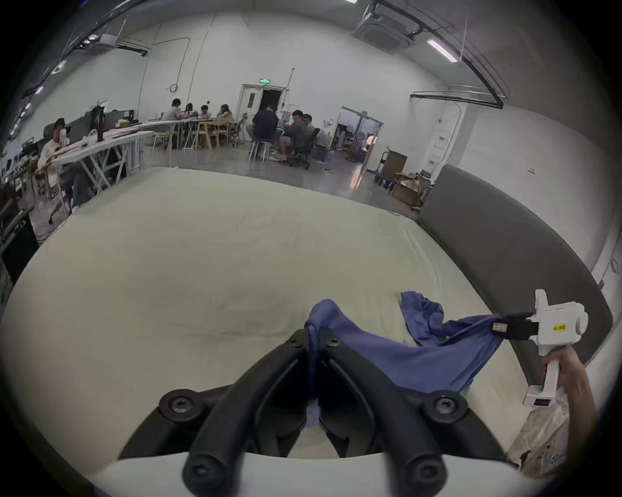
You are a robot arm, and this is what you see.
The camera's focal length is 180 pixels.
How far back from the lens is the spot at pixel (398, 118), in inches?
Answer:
Roughly 217.2 in from the viewpoint.
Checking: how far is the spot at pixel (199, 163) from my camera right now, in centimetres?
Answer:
The depth is 258.9 cm.
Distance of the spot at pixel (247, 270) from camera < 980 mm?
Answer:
yes
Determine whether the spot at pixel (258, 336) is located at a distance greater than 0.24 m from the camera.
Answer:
yes
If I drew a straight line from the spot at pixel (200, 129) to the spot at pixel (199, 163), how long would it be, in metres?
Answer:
1.527 m
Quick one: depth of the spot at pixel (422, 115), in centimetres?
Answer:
About 534.0 cm from the camera.
